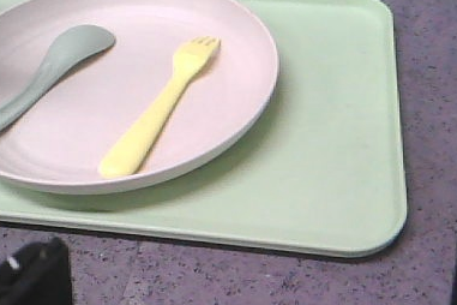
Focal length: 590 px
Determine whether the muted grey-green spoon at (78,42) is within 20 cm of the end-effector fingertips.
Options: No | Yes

No

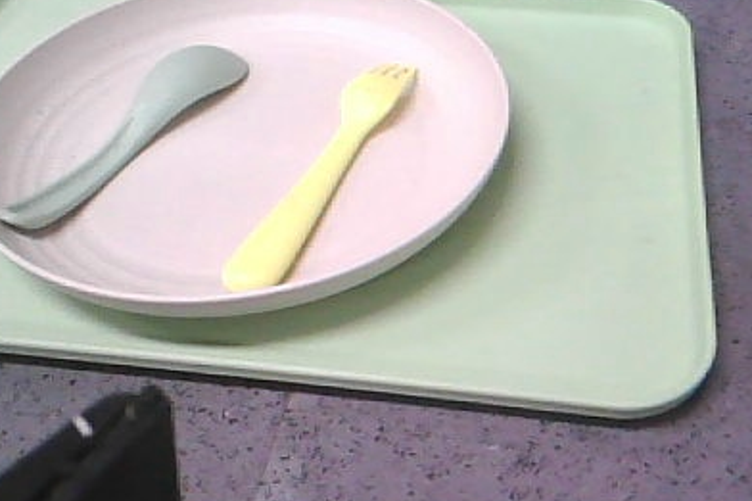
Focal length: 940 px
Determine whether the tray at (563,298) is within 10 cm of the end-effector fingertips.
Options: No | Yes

No

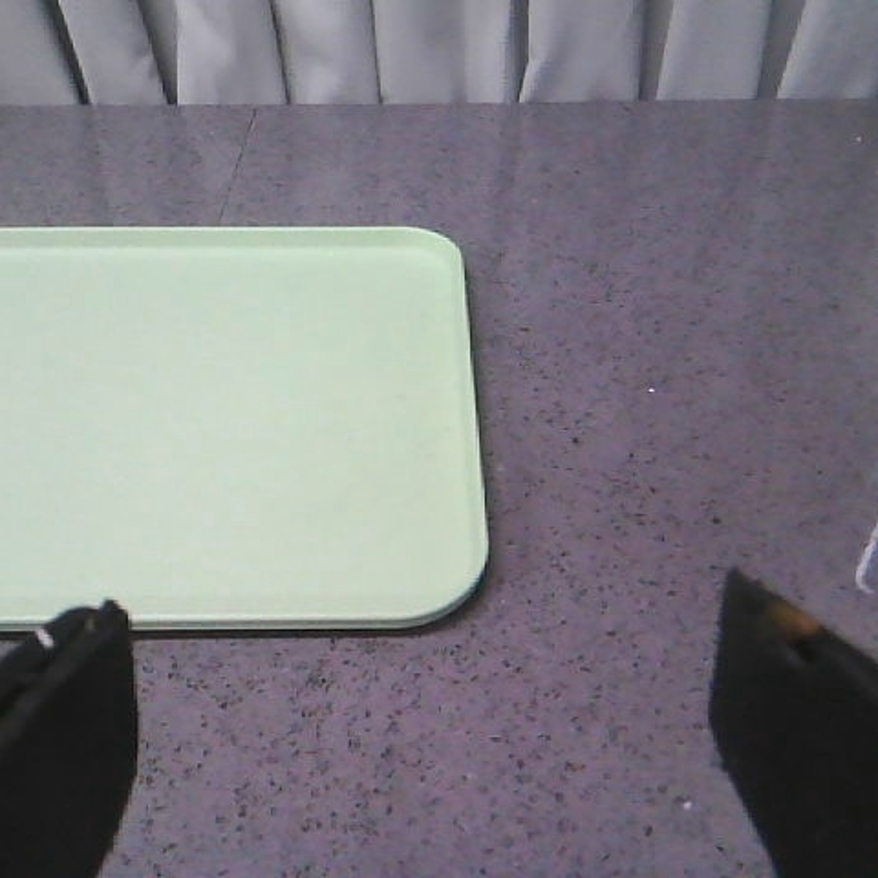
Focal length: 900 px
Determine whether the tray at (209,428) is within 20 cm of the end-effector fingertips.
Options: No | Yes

No

